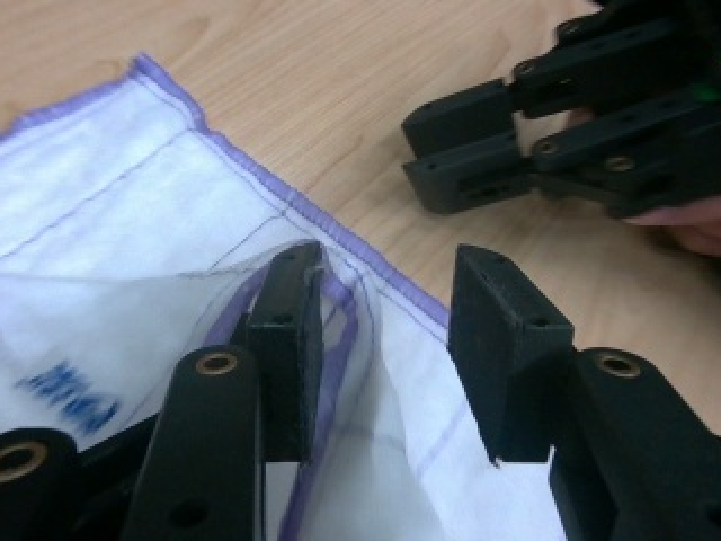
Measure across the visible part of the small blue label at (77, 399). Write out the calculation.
Actual size ≈ 2.2 cm
Endpoints: (43, 374), (107, 421)
Size in pixels = sqrt((107 - 43)^2 + (421 - 374)^2) = 79 px
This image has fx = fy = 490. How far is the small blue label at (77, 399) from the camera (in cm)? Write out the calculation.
Depth = focal length * actual size / size in pixels = 490 * 2.2 / 79 = 13.6 cm
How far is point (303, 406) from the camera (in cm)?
7.8
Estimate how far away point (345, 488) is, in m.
0.125
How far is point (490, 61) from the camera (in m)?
0.252
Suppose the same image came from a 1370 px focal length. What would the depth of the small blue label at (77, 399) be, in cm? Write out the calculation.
Depth = focal length * actual size / size in pixels = 1370 * 2.2 / 79 = 38.2 cm
